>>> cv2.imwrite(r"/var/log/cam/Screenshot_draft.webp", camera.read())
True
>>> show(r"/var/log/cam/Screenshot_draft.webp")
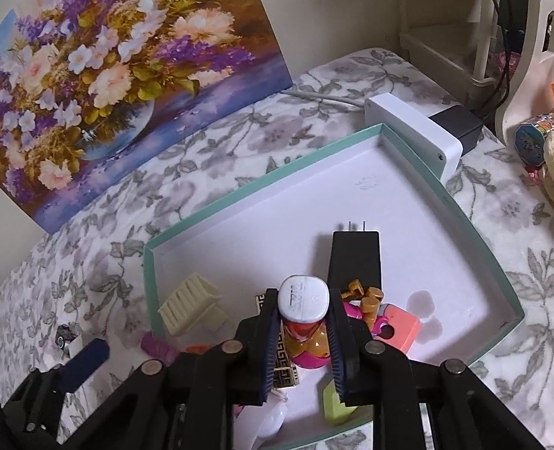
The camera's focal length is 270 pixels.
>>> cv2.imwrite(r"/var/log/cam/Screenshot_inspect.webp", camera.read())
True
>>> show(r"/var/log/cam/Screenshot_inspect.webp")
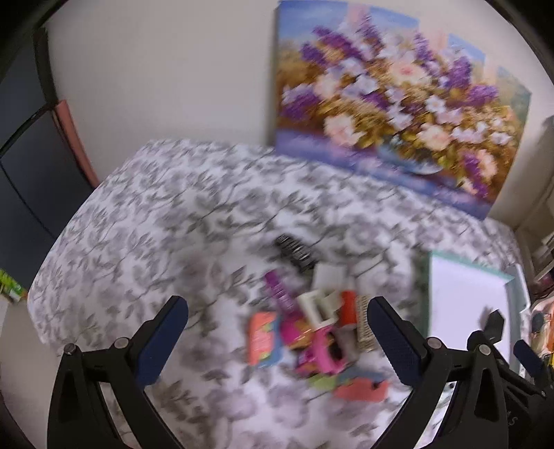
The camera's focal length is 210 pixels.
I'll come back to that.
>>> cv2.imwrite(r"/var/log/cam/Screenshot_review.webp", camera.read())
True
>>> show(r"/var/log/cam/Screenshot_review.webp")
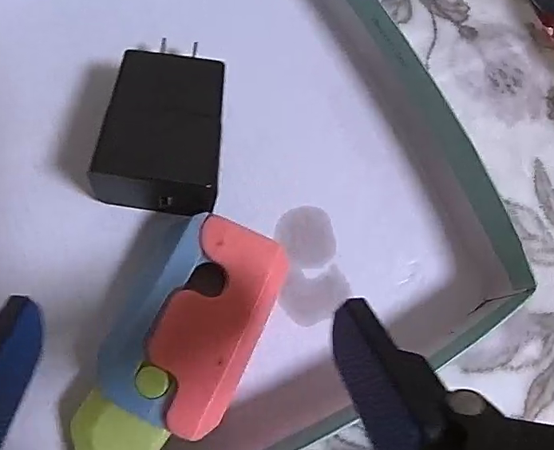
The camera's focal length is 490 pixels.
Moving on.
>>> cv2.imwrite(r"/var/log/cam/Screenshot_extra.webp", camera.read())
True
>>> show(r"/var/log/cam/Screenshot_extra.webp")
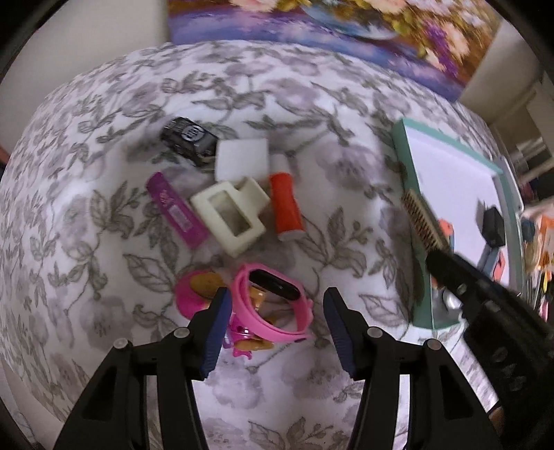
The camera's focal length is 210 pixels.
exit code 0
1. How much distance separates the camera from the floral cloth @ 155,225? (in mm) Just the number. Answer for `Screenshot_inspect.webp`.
374
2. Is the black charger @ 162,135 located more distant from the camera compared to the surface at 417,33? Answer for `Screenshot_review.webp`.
Nope.
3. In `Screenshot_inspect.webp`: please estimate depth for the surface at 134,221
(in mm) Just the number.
382
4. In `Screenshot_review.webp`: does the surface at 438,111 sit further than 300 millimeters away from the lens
Nope.
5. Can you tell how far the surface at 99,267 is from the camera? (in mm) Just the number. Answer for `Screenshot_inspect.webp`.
315
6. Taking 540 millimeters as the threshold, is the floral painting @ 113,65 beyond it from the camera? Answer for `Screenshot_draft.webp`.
Nope.
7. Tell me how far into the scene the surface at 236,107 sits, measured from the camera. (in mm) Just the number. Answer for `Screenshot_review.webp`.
192
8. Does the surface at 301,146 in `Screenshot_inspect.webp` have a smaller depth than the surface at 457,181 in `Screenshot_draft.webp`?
Nope.
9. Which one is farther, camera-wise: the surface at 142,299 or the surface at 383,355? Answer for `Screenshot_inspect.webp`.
surface at 142,299
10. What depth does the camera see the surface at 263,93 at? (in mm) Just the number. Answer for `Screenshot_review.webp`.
196
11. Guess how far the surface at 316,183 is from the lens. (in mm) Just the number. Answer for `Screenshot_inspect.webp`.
429
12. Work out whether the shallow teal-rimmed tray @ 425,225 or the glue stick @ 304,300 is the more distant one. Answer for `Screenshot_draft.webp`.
shallow teal-rimmed tray
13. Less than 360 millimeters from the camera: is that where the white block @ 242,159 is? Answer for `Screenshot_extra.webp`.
Yep.
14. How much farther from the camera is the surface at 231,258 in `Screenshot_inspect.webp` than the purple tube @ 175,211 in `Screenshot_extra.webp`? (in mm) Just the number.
167
